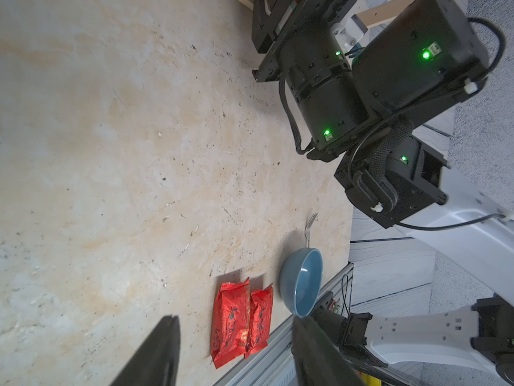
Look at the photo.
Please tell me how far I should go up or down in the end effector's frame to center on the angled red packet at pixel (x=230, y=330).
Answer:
Shift 19.3 centimeters down.
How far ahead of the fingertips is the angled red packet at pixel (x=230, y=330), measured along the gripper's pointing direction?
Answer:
Estimated 12.7 centimeters.
